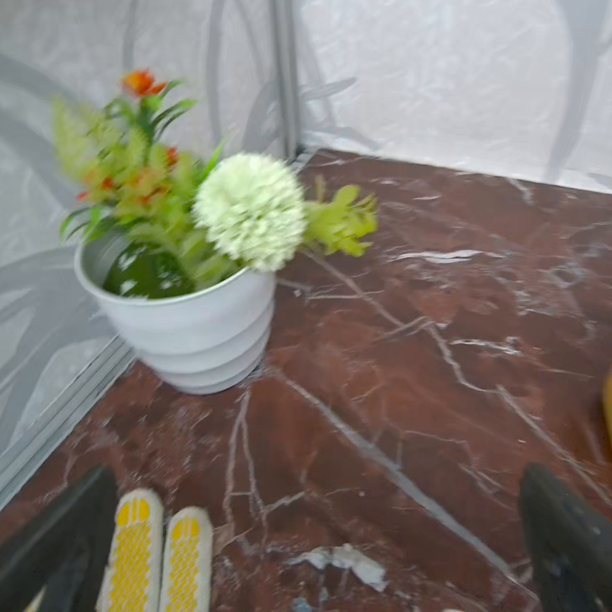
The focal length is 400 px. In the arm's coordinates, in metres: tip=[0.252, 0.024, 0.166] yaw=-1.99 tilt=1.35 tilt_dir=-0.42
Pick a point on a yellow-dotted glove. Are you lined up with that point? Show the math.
Yellow-dotted glove: at (132, 549)
Where the gripper would land, going straight down: below the image
Error right in the image ≈ -0.112 m
Error up in the image ≈ 0.038 m
Image right, in the arm's axes = (cos(yaw), sin(yaw)) = (cos(-1.99), sin(-1.99)) = (-0.407, -0.913)
Image up, in the arm's axes = (-sin(yaw), cos(yaw)) = (0.913, -0.407)
Move = error right * image right + error up * image up = -0.112 * (-0.407, -0.913) + 0.038 * (0.913, -0.407) = (0.080, 0.087) m
New position = tip + move = (0.252, 0.024) + (0.080, 0.087) = (0.332, 0.111) m
Length of the move = sqrt(0.080^2 + 0.087^2) = 0.118 m
Lined up (within 0.02 m)? 0.118 >= 0.02, so no
